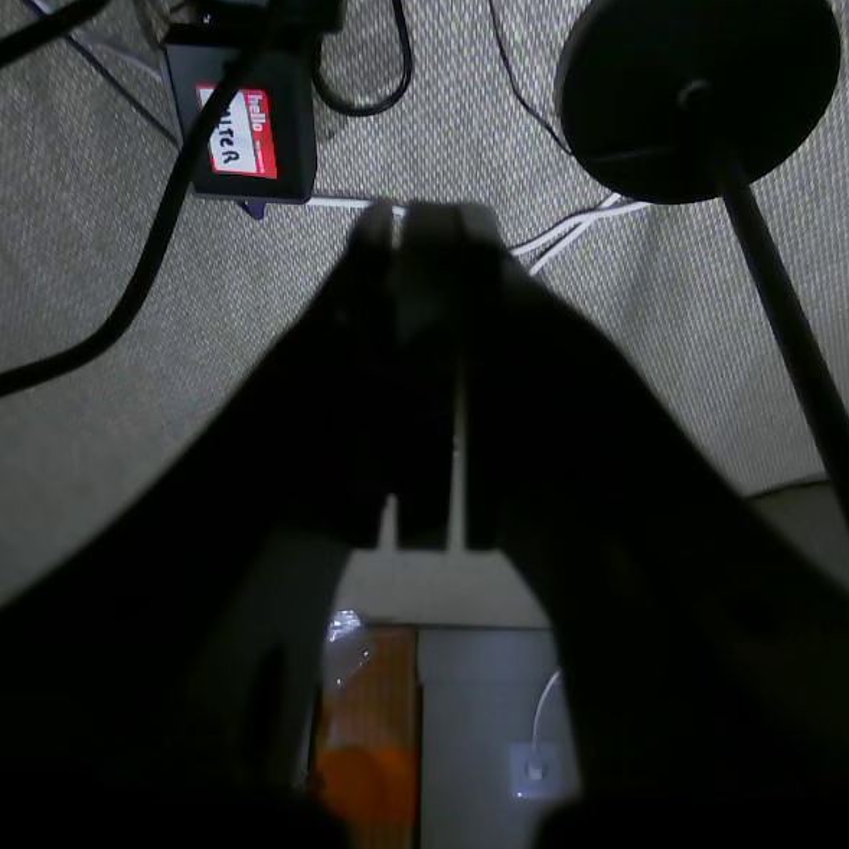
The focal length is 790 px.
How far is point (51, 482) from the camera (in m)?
1.155
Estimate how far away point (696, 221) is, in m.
0.761
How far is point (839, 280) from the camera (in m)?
0.821
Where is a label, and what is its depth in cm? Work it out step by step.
Location: (242, 156)
Edge pixels: (242, 88), (242, 175)
Size in pixels = 175 - 88 = 87 px
True size ≈ 6.8 cm
Distance from the camera = focal length × true size / size in pixels = 790 × 6.8 / 87 = 61.7 cm
